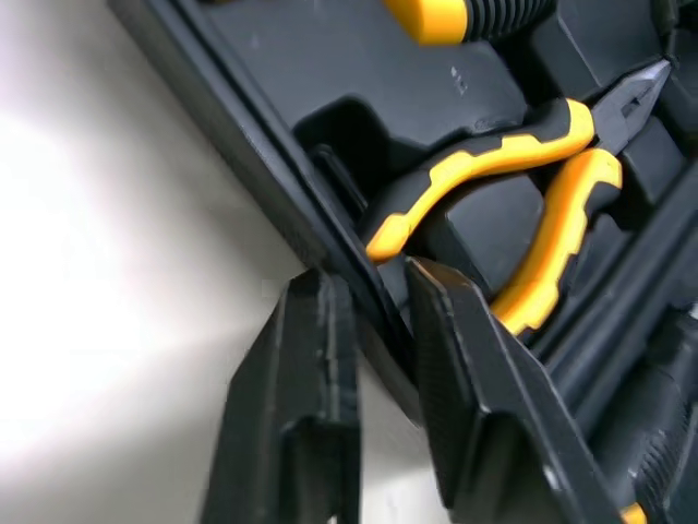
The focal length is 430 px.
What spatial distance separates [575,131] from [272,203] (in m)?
0.098

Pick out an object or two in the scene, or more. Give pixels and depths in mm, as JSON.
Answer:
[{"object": "pliers", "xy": [563, 227], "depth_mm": 122}]

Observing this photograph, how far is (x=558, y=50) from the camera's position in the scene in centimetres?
14.6

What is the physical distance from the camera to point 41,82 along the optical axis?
98mm

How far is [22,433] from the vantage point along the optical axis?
0.263 ft

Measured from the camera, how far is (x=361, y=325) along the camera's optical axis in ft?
0.317

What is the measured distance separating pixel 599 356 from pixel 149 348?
0.117m

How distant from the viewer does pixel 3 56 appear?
97mm

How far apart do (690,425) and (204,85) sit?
0.149m

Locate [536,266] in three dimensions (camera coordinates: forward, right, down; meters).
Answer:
(0.116, 0.051, 0.002)

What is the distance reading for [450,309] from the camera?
68mm

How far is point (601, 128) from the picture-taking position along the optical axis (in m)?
0.138

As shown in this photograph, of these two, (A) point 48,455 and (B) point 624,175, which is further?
(B) point 624,175

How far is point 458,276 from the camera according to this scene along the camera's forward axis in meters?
0.080

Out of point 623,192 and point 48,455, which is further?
point 623,192

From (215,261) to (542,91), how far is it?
0.124 metres

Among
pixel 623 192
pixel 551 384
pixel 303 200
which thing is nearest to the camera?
pixel 551 384

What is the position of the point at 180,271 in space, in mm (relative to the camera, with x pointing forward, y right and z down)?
(97, -39, 2)
